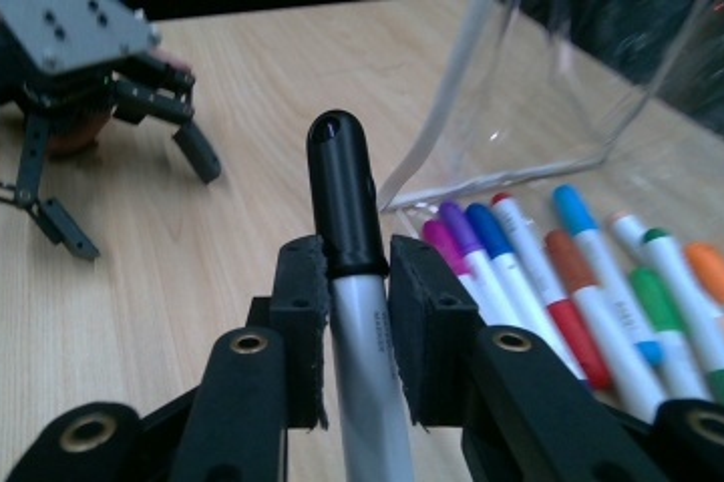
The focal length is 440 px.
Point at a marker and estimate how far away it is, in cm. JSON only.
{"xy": [544, 278], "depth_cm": 25.5}
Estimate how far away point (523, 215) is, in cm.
28.7
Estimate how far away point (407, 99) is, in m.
0.398
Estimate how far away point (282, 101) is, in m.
0.383
